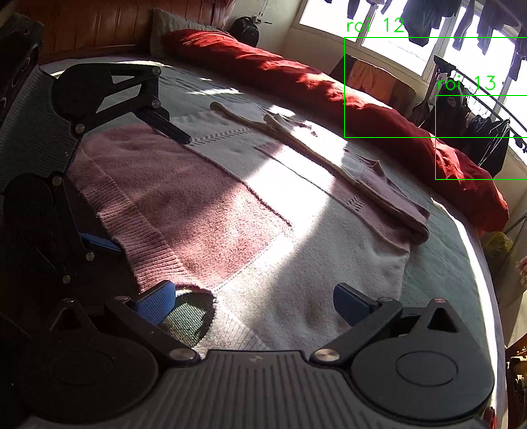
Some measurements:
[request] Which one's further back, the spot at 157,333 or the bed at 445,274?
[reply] bed at 445,274
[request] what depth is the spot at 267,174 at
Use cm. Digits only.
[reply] 32.2
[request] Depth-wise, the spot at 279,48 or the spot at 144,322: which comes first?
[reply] spot at 144,322
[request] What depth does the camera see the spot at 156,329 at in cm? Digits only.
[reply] 6.8
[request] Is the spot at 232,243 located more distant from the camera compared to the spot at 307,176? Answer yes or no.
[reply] no
